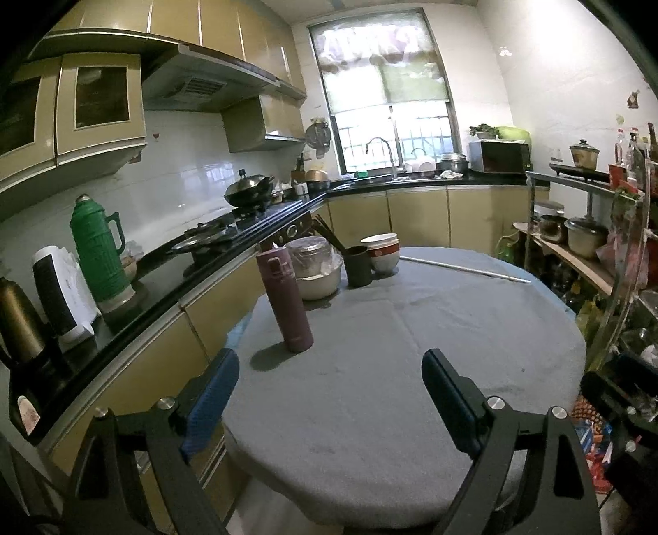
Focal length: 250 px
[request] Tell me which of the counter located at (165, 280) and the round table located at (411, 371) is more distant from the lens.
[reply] the counter
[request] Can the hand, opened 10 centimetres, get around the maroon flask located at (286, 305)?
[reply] yes
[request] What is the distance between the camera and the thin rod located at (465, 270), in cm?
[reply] approximately 67.4 centimetres
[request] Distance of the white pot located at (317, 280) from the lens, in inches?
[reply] approximately 25.3 inches
